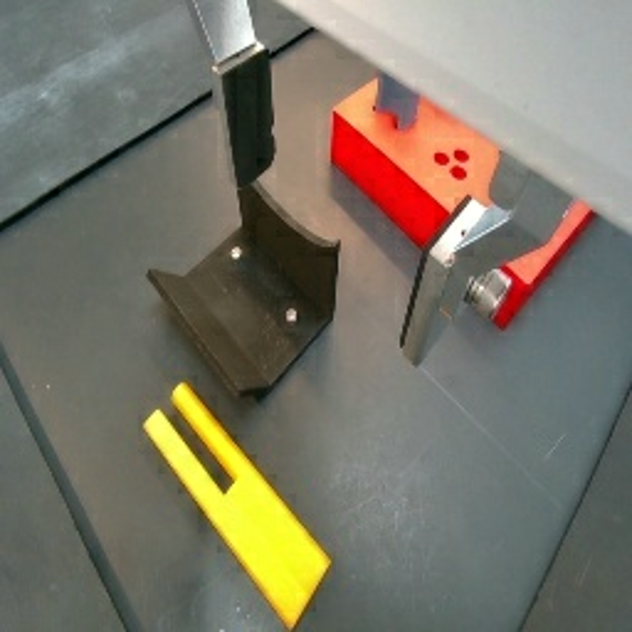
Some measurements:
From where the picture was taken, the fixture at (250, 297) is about 14 inches away.
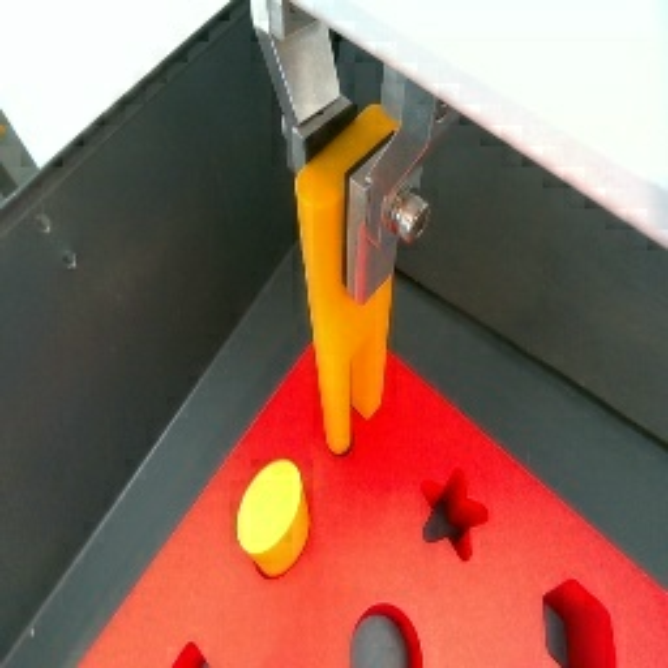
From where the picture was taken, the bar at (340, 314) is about 6 inches away.
